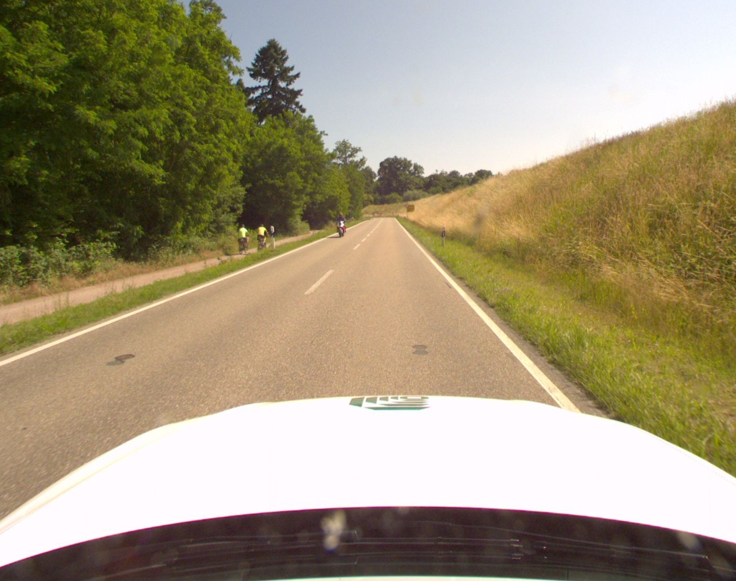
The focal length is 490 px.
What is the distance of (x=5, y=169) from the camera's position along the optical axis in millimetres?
12912

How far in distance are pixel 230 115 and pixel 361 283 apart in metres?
14.1

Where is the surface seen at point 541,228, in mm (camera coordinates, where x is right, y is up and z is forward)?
(5470, 1951, 15003)

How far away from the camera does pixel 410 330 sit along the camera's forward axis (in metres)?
6.54

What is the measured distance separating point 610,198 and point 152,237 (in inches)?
710

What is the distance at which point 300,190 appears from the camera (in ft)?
155

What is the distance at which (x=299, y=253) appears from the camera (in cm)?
1943

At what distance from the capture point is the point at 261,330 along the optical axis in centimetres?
661

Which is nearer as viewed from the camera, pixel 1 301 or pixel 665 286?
pixel 665 286

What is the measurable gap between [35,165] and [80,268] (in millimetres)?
3487

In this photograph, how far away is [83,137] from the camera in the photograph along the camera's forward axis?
1408 centimetres

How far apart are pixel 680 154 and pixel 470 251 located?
7647 mm

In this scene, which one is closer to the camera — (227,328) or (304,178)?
(227,328)

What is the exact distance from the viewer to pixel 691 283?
6.79 metres

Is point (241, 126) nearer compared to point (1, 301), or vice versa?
point (1, 301)

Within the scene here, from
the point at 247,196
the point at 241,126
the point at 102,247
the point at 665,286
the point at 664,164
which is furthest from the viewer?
the point at 247,196

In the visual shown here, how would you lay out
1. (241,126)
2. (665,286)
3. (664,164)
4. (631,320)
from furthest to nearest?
(241,126), (664,164), (665,286), (631,320)

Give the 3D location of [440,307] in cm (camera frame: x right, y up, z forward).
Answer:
(118, -24, 793)

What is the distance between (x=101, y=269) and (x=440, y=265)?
1183 centimetres

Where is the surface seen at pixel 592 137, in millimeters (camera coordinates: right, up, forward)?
(11136, 7442, 22814)

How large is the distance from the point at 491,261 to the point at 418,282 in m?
4.32

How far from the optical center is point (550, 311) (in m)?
6.88

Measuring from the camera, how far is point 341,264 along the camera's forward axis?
1481cm
